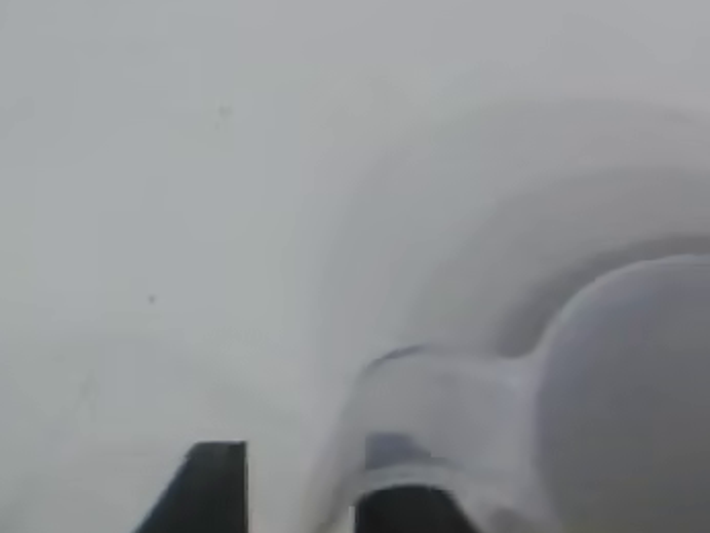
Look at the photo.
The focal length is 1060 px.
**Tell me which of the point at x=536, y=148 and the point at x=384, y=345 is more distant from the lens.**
The point at x=536, y=148

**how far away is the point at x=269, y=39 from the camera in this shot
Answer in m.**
0.317 m

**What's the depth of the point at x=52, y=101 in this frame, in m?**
0.273 m

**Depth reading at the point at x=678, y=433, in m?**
0.254 m

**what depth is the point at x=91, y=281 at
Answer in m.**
0.235 m

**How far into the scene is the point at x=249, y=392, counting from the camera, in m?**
0.224 m

